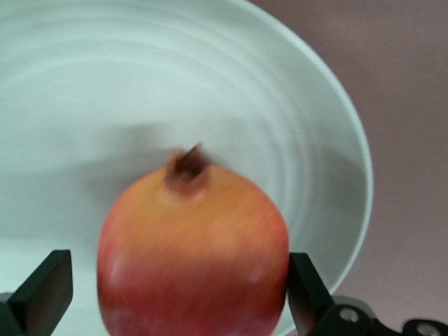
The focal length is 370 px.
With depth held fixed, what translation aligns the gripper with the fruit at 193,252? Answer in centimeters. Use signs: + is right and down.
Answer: [0.6, -2.0]
